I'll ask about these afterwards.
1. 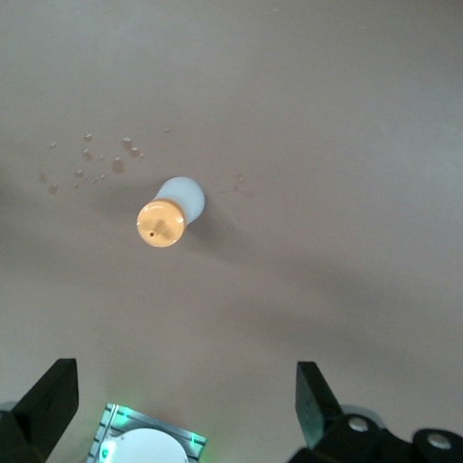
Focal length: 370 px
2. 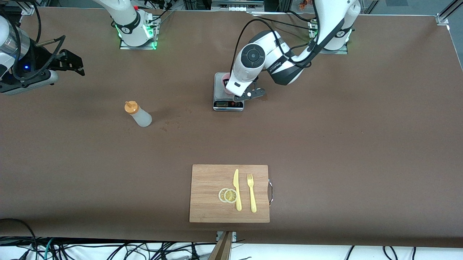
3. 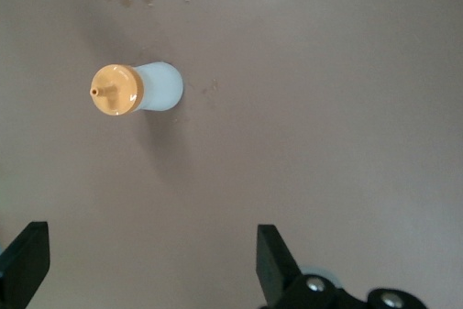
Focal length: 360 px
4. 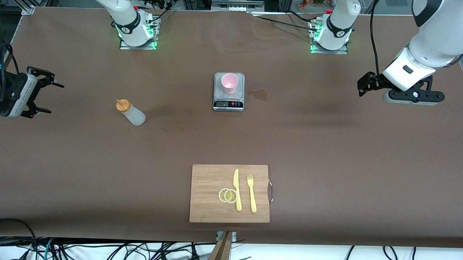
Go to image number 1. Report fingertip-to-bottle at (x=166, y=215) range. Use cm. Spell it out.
Twenty-six centimetres
